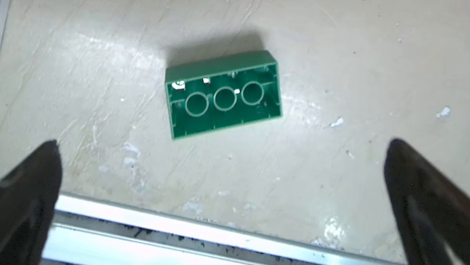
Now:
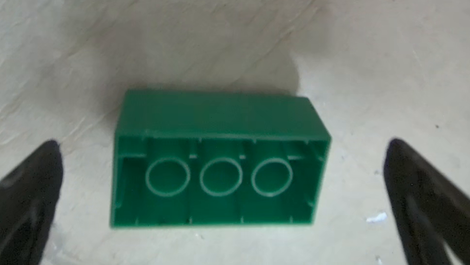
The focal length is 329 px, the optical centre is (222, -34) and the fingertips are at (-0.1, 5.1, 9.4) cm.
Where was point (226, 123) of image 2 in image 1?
[221, 67]
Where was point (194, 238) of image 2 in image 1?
[219, 137]
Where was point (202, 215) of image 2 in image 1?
[220, 122]
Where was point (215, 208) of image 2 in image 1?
[226, 117]
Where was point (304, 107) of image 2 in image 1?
[264, 54]
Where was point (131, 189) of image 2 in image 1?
[179, 115]
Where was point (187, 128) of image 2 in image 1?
[199, 74]
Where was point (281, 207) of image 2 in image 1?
[262, 109]
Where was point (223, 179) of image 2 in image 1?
[226, 100]
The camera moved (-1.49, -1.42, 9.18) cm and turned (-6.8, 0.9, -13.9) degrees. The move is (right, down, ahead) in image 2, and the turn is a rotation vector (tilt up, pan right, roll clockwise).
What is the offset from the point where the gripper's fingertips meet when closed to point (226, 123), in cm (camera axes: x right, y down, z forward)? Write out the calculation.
Same point in image 1: (221, 67)
Lens distortion: small
Corrected for the turn = (221, 67) rotated by (6.8, -0.9, 13.9) degrees = (197, 22)
Shift in y = 22 - 123 = -101 px
Pixels from centre = 22 - (-34) = 56 px
Depth = (focal length * move down - pixels from centre * move ahead) / shift = (329 * (-1.42) - 56 * 9.18) / (-101) = (-467.18 - 514.08) / (-101) = -981.26 / (-101) = 9.7 cm
Right of the camera ≈ 0.1 cm
Down from the camera ≈ 4.3 cm
Offset = (right, down, depth) - fingertips = (0.1, 4.3, 9.7) - (-0.1, 5.1, 9.4) = (0.2, -0.8, 0.3) cm
Between the fingers? maybe
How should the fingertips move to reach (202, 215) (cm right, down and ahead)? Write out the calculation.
Same point in image 1: (220, 122)
Lens distortion: small
Corrected for the turn = (220, 122) rotated by (6.8, -0.9, 13.9) degrees = (184, 72)
Shift in y = 72 - 215 = -143 px
Pixels from centre = 72 - (-34) = 106 px
Depth = (focal length * move down - pixels from centre * move ahead) / shift = (329 * (-1.42) - 106 * 9.18) / (-143) = (-467.18 - 973.08) / (-143) = -1440.26 / (-143) = 10.1 cm
Right of the camera ≈ -0.6 cm
Down from the camera ≈ 7.2 cm
Offset = (right, down, depth) - fingertips = (-0.6, 7.2, 10.1) - (-0.1, 5.1, 9.4) = (-0.5, 2.1, 0.7) cm
Between the fingers? no
